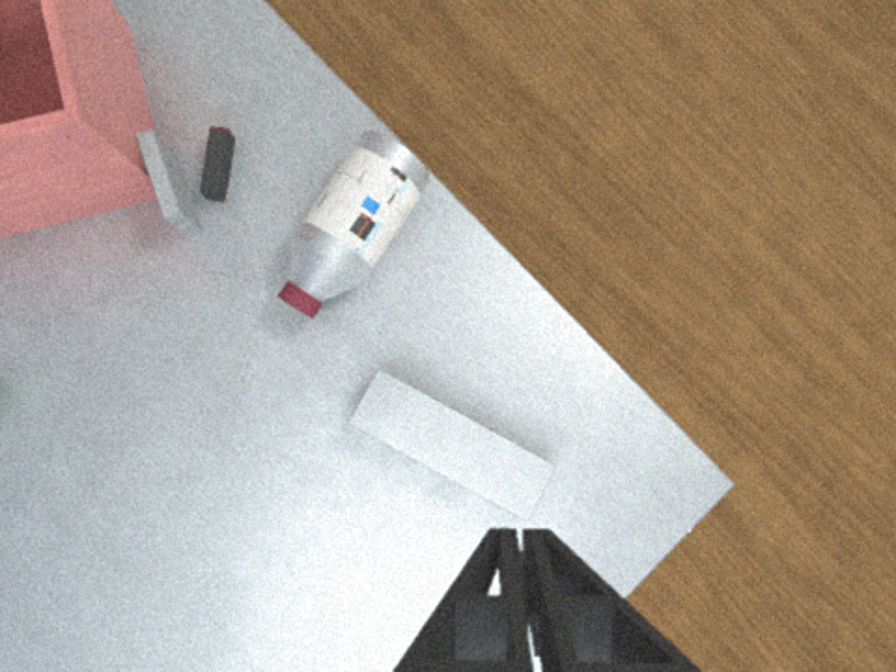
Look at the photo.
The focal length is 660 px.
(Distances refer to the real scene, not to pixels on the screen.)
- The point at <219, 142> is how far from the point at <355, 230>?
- ~5 inches
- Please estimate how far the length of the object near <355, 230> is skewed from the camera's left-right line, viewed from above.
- ~58°
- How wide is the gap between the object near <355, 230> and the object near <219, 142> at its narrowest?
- ~3 inches
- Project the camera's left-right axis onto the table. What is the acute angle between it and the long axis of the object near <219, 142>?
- ~84°
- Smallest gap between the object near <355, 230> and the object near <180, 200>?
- ~3 inches
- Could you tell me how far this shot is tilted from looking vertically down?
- ~7°
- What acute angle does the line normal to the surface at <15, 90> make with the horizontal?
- ~90°
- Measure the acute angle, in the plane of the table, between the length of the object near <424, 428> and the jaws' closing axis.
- ~28°
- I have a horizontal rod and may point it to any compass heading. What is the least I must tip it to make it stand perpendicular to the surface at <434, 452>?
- ~90°
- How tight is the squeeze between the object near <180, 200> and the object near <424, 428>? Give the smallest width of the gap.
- ~7 inches
